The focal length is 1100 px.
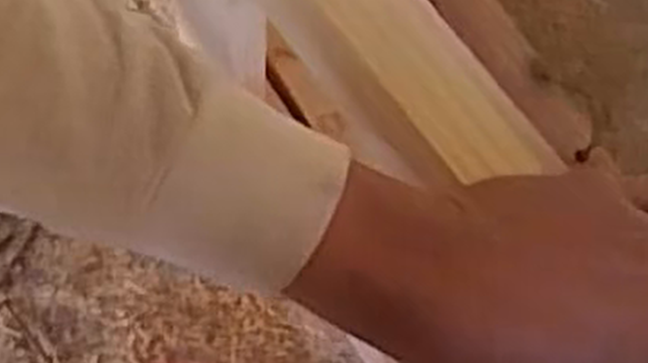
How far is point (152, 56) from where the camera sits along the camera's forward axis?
13.62 inches

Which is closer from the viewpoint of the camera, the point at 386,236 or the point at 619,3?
the point at 386,236

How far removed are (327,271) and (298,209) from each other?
0.95 inches

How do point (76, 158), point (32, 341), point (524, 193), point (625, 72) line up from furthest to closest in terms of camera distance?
point (625, 72) → point (32, 341) → point (524, 193) → point (76, 158)

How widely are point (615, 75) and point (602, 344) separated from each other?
442 millimetres

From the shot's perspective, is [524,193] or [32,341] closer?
[524,193]

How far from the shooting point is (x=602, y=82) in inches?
30.23

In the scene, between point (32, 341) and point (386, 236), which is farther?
point (32, 341)

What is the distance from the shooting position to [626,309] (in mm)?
357

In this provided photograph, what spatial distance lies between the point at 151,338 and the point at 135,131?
0.375 meters

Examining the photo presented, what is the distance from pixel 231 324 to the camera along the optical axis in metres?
0.697

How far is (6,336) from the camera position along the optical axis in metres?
0.691

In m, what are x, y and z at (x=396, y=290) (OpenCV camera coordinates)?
(0.023, 0.036, 0.361)

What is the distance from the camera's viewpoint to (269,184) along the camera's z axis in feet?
1.159

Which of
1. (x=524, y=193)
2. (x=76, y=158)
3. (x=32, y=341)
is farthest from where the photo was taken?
(x=32, y=341)

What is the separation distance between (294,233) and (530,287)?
7.8cm

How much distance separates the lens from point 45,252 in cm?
70.9

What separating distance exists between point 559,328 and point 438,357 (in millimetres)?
40

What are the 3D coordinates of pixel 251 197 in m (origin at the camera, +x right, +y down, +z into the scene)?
(-0.023, 0.005, 0.351)

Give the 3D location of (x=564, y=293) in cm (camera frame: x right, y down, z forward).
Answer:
(7.7, 3.6, 35.8)

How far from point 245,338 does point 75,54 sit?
0.383 metres

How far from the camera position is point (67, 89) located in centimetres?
33.6

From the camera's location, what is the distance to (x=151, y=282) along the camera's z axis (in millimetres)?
702
